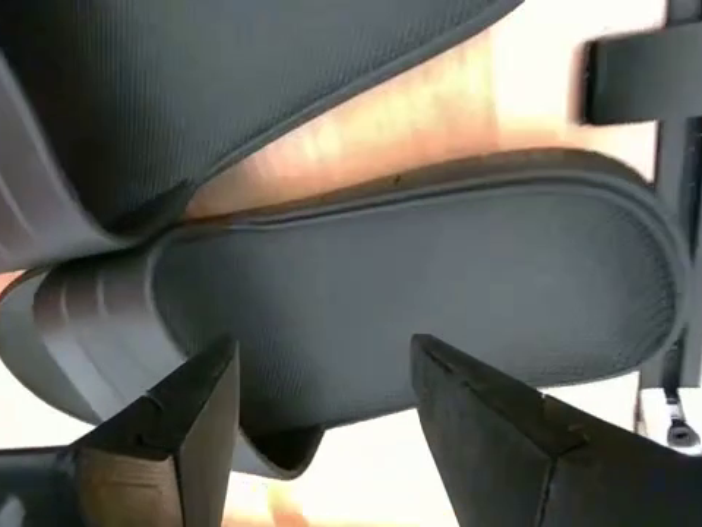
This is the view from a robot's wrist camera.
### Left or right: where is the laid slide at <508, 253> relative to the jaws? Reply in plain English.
To reach the laid slide at <508, 253>, the hand has to go right.

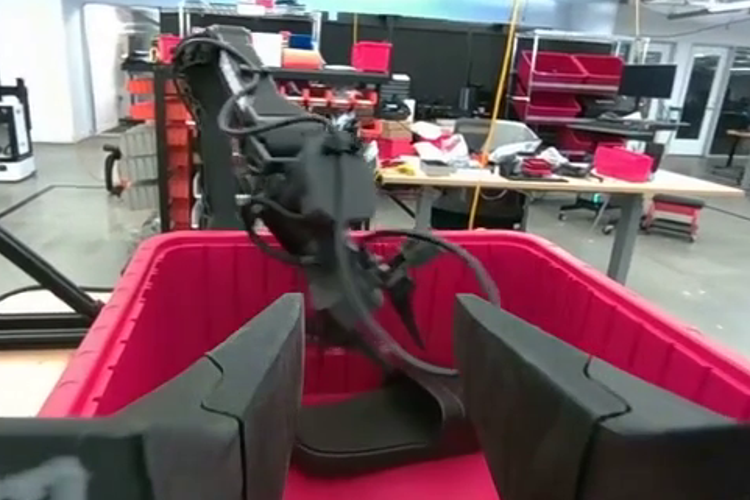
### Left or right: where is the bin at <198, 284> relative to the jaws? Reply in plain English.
To reach the bin at <198, 284>, the hand has to go left.

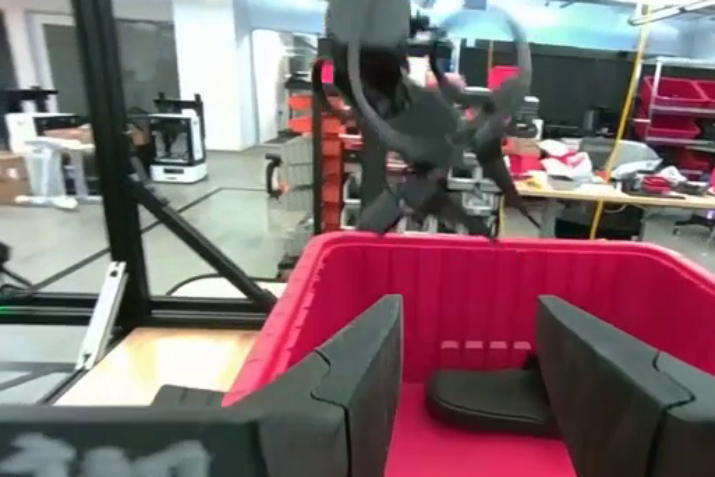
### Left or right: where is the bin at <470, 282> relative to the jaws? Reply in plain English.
To reach the bin at <470, 282>, the hand has to go right.

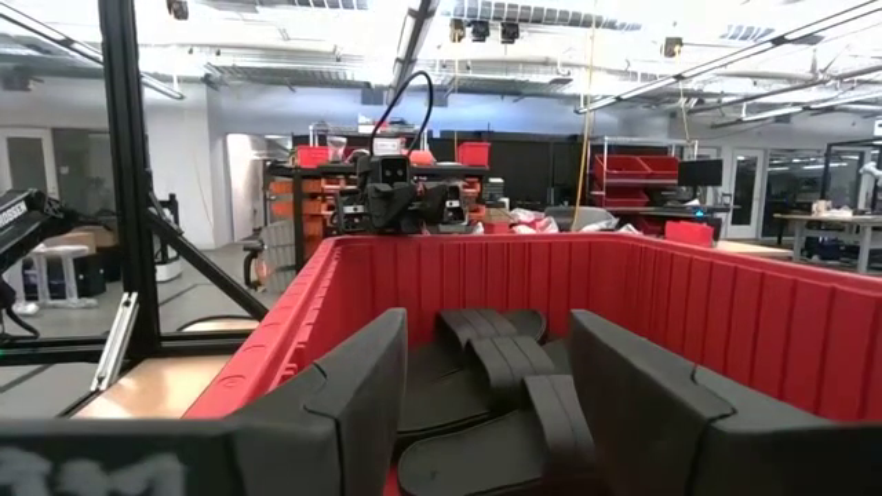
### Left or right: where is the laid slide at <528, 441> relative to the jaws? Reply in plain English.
To reach the laid slide at <528, 441>, the hand has to go right.

